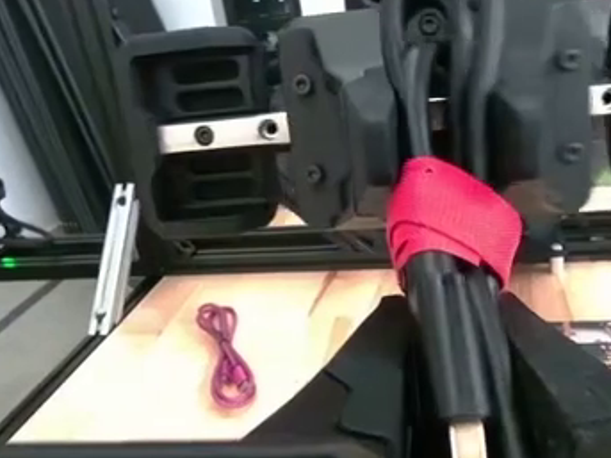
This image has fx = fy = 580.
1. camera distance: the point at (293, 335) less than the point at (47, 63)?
yep
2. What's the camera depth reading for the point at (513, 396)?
About 73 millimetres.
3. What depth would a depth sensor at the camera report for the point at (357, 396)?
67 millimetres from the camera.
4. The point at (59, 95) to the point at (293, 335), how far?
2502 millimetres or so.
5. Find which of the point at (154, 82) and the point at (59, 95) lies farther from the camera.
The point at (59, 95) is the farther one.
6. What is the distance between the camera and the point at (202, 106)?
Its depth is about 169 millimetres.
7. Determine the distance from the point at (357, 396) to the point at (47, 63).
That's roughly 2880 millimetres.
